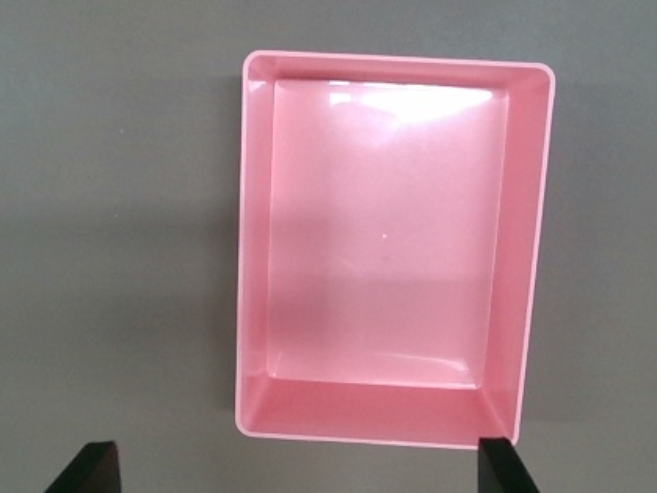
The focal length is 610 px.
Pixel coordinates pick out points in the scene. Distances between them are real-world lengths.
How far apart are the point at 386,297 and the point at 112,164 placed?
0.968ft

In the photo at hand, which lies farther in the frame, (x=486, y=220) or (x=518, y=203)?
(x=486, y=220)

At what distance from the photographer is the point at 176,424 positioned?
634 millimetres

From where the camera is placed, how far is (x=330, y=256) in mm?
592

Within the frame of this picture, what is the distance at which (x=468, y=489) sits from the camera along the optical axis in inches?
24.86

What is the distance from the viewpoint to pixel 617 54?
21.24 inches

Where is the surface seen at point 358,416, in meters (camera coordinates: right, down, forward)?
(0.027, 0.154, 0.554)

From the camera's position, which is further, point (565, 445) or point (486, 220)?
point (565, 445)

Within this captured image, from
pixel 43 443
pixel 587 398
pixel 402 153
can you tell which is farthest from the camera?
pixel 43 443

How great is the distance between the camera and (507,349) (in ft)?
1.764

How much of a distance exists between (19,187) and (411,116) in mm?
386

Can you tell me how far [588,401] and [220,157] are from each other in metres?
0.437

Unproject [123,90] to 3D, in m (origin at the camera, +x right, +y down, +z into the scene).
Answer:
(-0.193, -0.147, 0.570)

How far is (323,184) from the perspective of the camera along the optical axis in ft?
1.897

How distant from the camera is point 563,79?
54.7cm

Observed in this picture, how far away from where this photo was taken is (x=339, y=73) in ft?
1.710

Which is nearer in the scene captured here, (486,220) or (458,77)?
(458,77)

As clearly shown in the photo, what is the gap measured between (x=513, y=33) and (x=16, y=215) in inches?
19.92

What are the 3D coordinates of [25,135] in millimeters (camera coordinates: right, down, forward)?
(-291, -107, 583)

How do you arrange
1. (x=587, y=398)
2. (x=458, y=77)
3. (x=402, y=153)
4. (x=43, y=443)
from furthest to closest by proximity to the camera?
1. (x=43, y=443)
2. (x=587, y=398)
3. (x=402, y=153)
4. (x=458, y=77)

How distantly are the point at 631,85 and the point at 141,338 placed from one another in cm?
52.9

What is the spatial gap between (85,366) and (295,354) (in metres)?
0.217

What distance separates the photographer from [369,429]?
534 millimetres
